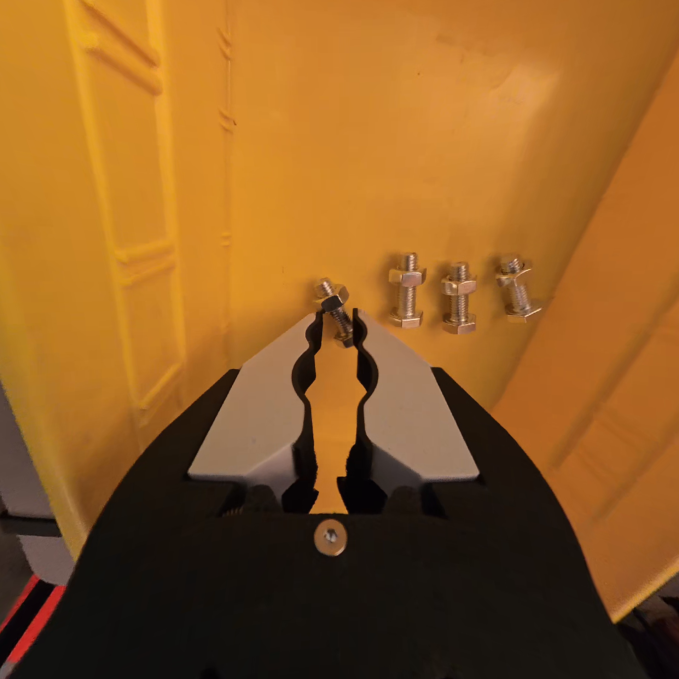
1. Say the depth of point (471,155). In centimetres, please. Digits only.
13.3
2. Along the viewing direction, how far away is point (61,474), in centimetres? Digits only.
6.6
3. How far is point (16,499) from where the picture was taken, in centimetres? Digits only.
20.4
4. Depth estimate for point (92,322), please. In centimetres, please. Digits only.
6.7
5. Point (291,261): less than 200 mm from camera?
yes
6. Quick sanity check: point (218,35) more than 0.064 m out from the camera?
yes
